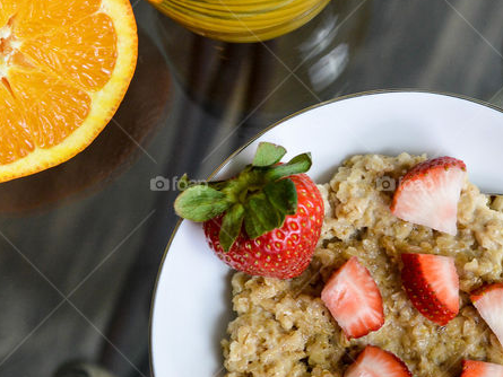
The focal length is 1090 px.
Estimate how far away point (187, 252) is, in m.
0.361
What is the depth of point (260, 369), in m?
0.357
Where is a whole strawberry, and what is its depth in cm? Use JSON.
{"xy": [260, 215], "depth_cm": 33.6}
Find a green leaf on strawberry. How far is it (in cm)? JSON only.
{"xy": [248, 196], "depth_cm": 34.3}
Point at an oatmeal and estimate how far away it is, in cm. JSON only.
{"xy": [320, 354], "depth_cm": 35.8}
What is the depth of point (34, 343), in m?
0.407
